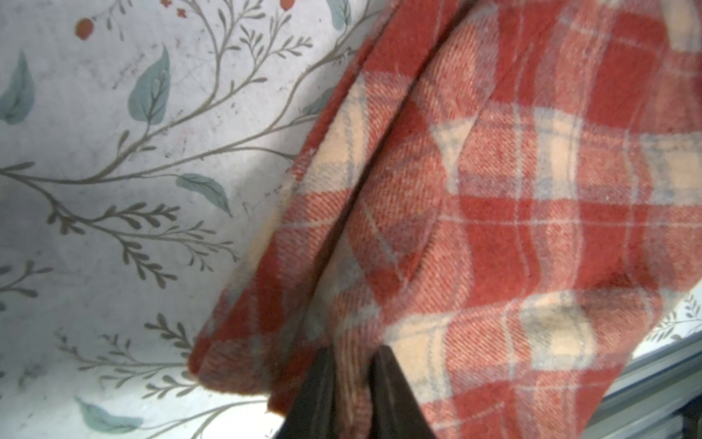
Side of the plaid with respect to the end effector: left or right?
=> Right
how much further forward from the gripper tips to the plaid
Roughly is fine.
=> About 46 mm
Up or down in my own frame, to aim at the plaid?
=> Up
